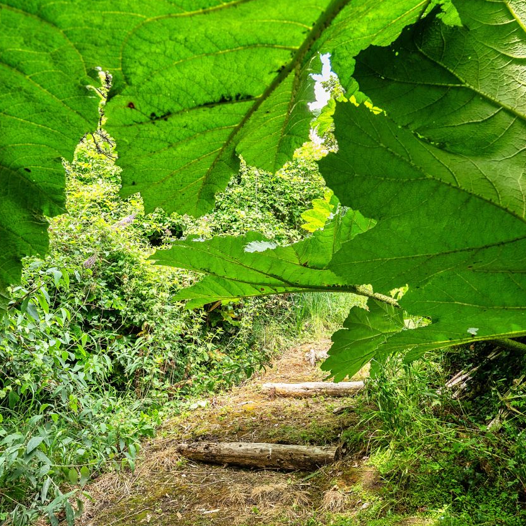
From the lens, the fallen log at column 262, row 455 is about 373.7 centimeters away.
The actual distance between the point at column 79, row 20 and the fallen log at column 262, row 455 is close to 359.6 centimeters.
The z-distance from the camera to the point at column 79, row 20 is 52.9 centimeters.
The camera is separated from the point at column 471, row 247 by 69.5 centimeters.
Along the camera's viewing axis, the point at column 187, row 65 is 61.1 centimeters out.
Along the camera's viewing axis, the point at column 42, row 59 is 54.2 centimeters out.
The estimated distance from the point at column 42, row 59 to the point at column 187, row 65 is 15.4 centimeters.
